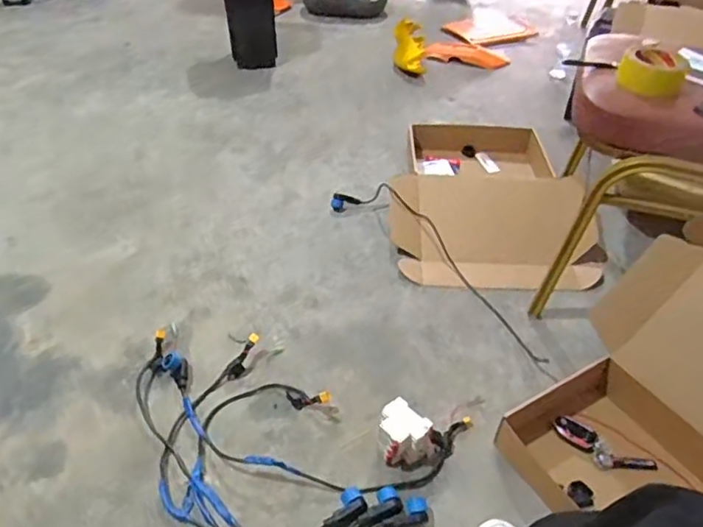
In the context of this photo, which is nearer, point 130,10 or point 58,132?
point 58,132

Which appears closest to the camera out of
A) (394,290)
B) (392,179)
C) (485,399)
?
(485,399)

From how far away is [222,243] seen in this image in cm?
136.5

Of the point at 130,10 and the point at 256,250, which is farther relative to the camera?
the point at 130,10

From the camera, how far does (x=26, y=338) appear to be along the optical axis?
112.8 cm

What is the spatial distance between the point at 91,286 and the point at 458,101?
1.332 meters

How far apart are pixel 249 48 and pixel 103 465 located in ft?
5.153

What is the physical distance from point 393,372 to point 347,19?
6.437 ft

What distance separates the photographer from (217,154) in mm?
1628

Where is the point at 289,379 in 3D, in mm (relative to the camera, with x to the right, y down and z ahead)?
(-116, 215, 1086)

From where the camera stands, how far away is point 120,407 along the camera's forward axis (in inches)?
40.15

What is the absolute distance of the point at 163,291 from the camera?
1.250 m

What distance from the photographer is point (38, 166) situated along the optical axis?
5.312ft

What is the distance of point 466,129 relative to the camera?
5.601ft

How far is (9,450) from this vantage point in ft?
3.105

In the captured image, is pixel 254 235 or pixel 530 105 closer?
pixel 254 235

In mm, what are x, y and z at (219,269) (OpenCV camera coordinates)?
(-294, 14, 1306)

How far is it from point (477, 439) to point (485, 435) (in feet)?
0.072

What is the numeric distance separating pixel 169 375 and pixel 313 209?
23.71 inches

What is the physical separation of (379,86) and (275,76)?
387 mm

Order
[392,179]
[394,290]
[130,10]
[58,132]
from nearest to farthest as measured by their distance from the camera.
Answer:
1. [394,290]
2. [392,179]
3. [58,132]
4. [130,10]

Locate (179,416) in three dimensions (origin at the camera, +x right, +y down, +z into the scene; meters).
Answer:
(-0.296, 0.263, 1.006)

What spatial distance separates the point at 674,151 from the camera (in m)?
0.991
